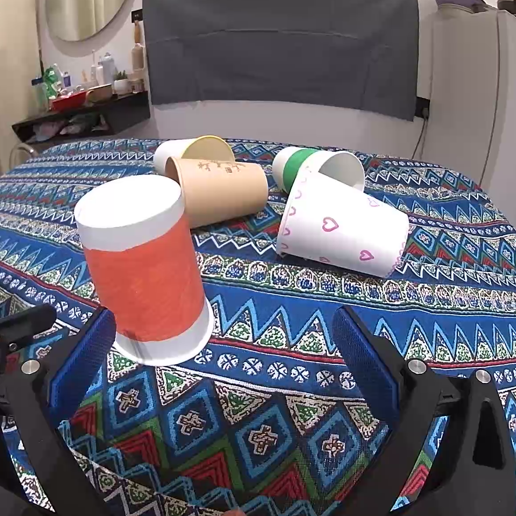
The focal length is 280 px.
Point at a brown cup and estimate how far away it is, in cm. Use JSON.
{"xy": [219, 190], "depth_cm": 23.2}
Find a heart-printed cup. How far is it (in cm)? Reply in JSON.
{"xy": [336, 224], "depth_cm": 17.3}
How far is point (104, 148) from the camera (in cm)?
52.6
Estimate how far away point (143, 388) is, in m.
0.132
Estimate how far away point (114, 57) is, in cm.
103.2
